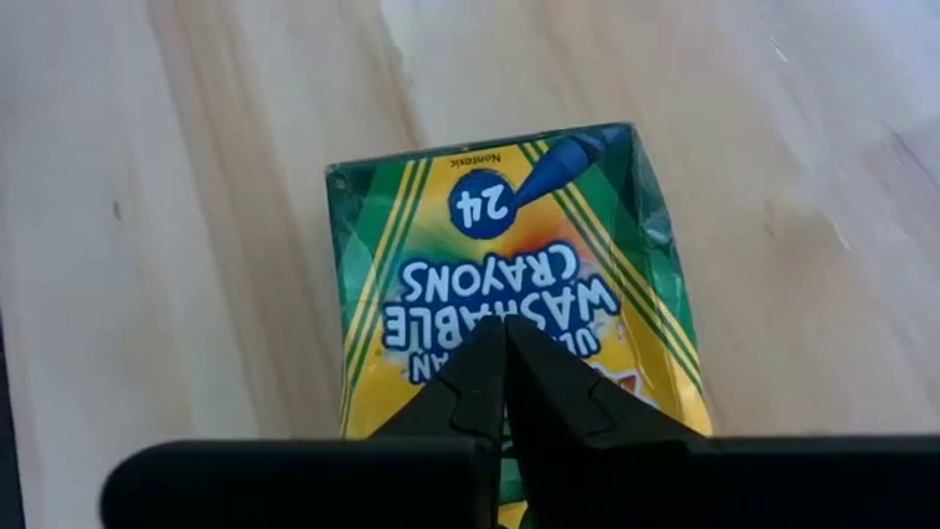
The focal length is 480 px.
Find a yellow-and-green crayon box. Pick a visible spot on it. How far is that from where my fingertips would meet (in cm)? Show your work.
Where the fingertips would meet: at (513, 343), depth ≈ 10.9 cm
Yellow-and-green crayon box: at (504, 227), depth ≈ 9.7 cm
Forward = object depth - fingertip depth = 9.7 - 10.9 = -1.2 cm
Right of the fingertips ≈ -0.3 cm
Down from the fingertips ≈ -2.5 cm
Straight-line distance = √(forward² + right² + down²) = √((-1.2)² + (-0.3)² + (-2.5)²) = 2.8 cm
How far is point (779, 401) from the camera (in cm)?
10.4
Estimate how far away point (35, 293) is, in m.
0.125
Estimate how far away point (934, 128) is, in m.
0.111
